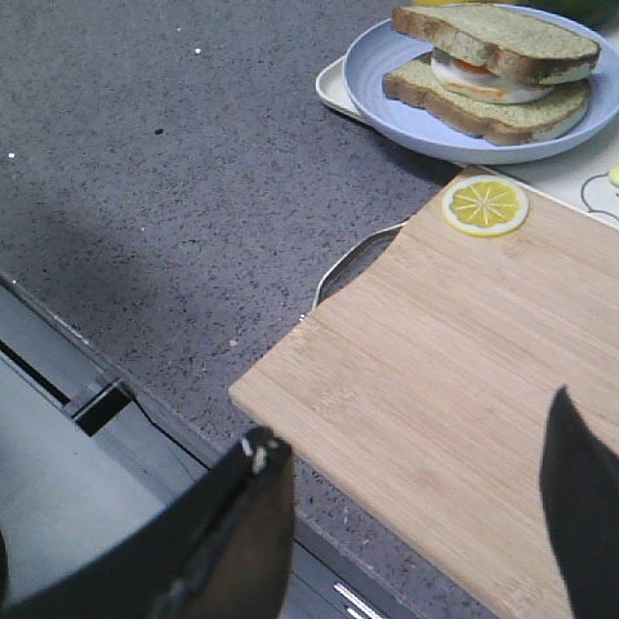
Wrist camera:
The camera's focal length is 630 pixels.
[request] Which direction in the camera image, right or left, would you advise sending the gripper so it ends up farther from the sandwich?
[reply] left
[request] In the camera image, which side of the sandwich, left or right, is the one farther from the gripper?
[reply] right
